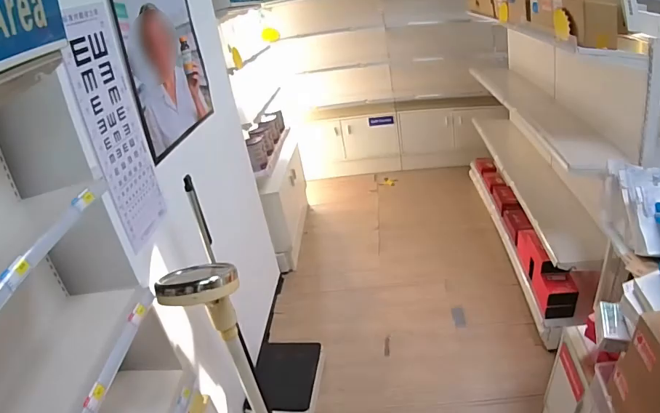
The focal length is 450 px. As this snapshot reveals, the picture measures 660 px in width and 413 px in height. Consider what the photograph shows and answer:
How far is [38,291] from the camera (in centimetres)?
100.6

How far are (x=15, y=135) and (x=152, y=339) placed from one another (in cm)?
70.1

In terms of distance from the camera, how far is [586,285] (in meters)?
1.910

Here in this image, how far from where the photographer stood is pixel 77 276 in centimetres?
104.7

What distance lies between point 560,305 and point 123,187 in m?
1.790

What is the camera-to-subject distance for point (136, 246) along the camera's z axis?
1.132 m

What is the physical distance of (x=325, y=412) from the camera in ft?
5.600

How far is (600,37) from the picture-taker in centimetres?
122.5

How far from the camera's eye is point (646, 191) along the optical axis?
4.100 ft

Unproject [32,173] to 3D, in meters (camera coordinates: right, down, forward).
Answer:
(-0.726, -0.117, 0.923)

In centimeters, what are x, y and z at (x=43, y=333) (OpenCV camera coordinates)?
(-68.0, 26.5, 86.5)

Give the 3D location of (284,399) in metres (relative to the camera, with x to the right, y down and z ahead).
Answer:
(-0.184, 0.760, 1.653)

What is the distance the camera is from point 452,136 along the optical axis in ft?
12.638

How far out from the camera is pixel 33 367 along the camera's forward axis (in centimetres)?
76.3
